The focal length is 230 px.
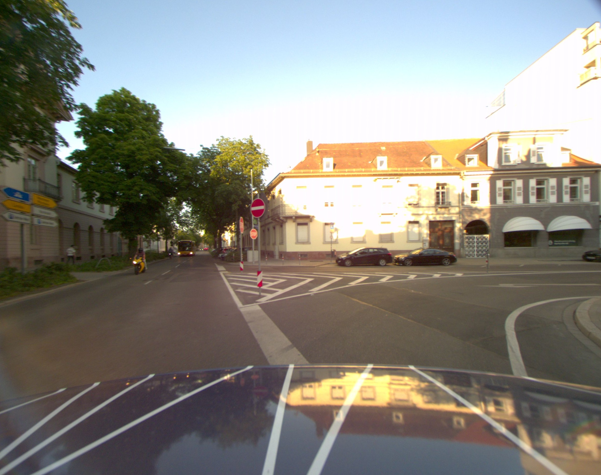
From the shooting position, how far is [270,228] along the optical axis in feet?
94.4

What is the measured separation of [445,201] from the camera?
2347 centimetres

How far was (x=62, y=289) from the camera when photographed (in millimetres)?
9722

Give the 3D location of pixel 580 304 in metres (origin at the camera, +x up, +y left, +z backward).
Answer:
(-1.96, -8.12, -7.01)

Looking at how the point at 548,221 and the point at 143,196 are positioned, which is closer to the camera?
the point at 143,196

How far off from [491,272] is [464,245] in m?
14.5

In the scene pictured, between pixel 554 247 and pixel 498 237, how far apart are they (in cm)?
521

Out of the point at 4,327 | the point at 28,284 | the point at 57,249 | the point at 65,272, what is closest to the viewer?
the point at 4,327

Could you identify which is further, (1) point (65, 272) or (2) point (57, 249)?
(2) point (57, 249)

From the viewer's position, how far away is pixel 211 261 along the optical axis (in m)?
28.0

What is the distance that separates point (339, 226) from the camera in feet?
75.3

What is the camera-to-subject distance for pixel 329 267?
1888cm

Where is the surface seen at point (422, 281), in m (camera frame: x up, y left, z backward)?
(-2.06, -5.69, -11.05)

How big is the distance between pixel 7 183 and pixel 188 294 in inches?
679

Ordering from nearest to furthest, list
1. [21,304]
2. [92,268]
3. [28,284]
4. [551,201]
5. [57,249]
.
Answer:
[21,304] → [28,284] → [92,268] → [57,249] → [551,201]

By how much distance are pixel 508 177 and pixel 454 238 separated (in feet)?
24.4

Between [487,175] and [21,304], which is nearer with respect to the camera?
[21,304]

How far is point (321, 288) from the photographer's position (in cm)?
940

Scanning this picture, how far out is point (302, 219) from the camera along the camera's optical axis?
2296 cm

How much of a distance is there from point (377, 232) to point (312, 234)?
629 cm

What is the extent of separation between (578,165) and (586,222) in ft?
18.1

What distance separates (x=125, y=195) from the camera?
22741 mm

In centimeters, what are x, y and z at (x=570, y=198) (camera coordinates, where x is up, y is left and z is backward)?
(384, -2715, -2479)
